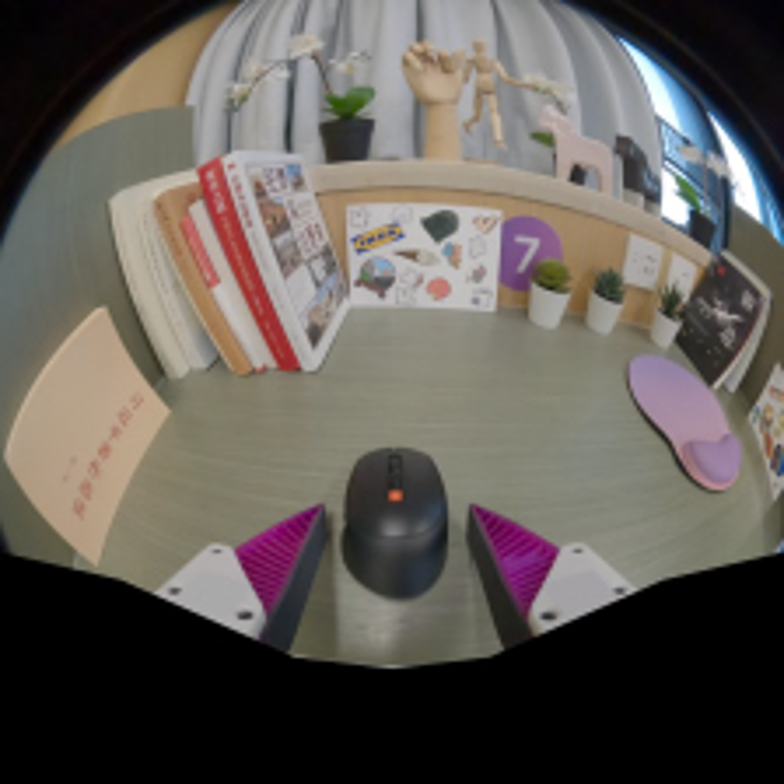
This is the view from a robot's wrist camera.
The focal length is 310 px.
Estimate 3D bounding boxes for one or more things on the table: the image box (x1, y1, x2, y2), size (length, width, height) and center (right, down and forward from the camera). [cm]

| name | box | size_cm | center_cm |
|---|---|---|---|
| black computer mouse | [343, 448, 448, 598] | [9.2, 5.8, 4.7] | [0.2, 8.0, 17.7] |

